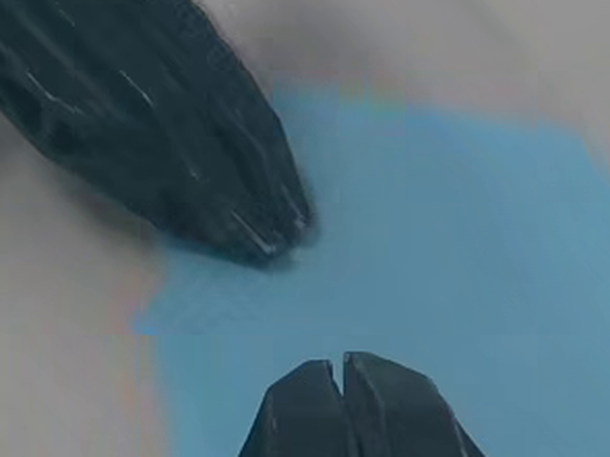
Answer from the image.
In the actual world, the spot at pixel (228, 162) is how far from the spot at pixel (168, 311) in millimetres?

27

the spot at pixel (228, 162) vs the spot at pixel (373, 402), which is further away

spot at pixel (228, 162)

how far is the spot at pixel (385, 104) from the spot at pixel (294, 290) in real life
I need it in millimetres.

51

